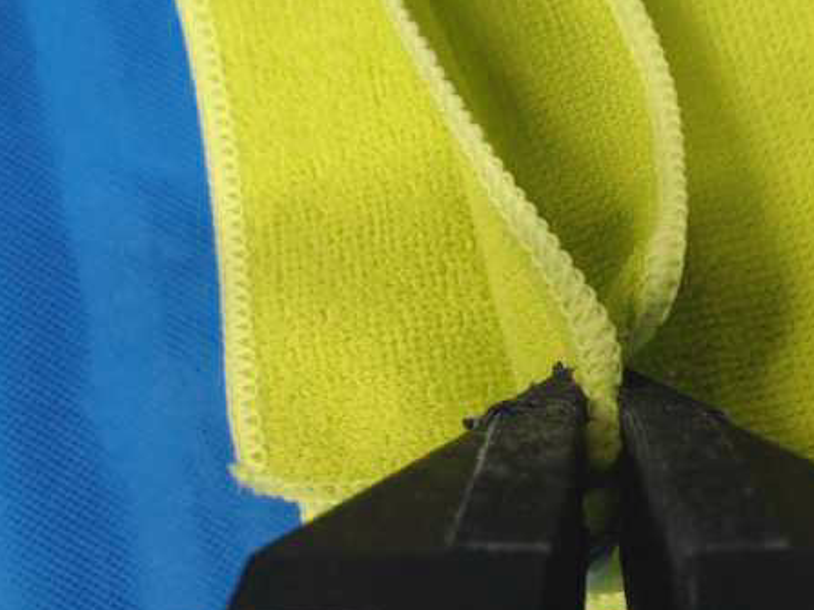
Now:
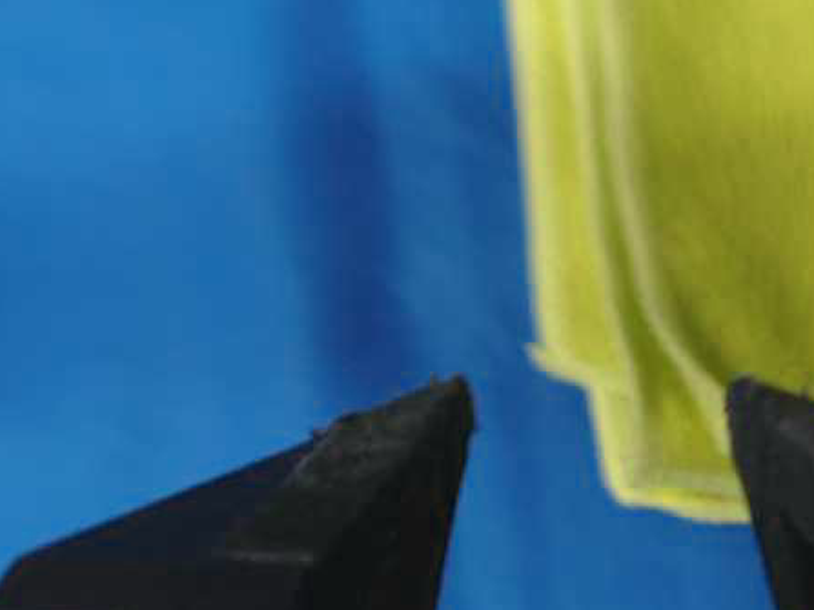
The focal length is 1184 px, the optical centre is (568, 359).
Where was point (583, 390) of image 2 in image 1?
[291, 506]
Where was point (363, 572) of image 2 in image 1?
on the gripper
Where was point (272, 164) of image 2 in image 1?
out of view
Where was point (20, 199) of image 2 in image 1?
out of view
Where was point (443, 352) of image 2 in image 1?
[138, 482]
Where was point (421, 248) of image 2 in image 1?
[107, 369]
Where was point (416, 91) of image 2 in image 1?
[93, 198]
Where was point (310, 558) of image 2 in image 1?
on the gripper
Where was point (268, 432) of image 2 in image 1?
out of view
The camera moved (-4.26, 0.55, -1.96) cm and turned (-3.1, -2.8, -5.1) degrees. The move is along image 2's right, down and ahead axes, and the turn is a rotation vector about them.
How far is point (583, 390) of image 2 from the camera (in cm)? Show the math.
Same point in image 1: (291, 506)
Lens distortion: small
Corrected for the turn = (291, 506) rotated by (3.1, 2.8, 5.1) degrees = (344, 418)
Disparity in x = 344 - 583 = -239 px
Pixels from centre = 344 - 568 = -224 px
Depth = (focal length * move right - pixels from centre * move ahead) / disparity = (1184 * (-4.26) - (-224) * (-1.96)) / (-239) = (-5043.84 - 439.04) / (-239) = -5482.88 / (-239) = 22.9 cm
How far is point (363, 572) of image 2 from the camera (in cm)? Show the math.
Same point in image 1: it moves with the camera, so can't triangulate
Depth by eye ≈ 10.7 cm
